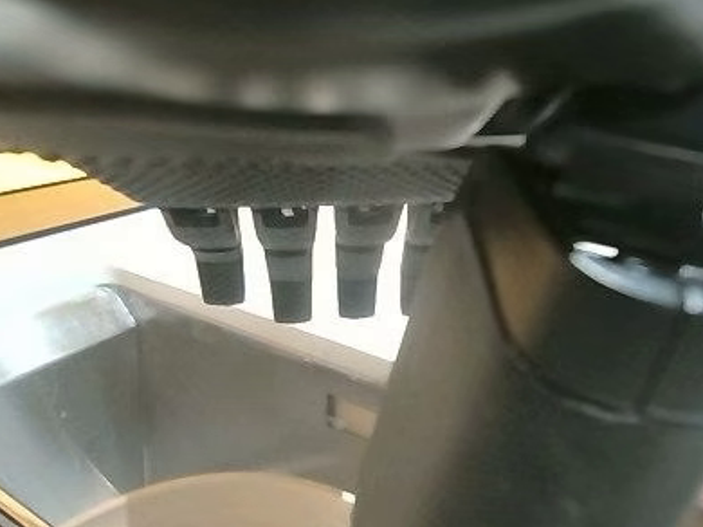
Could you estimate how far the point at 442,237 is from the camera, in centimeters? 6.5cm
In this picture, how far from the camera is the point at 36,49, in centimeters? 5.2cm
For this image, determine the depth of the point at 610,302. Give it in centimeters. 4.8cm
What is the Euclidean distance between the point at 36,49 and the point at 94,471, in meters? 0.387m
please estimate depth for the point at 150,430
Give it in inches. 16.0in
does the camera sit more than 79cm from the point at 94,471 nope
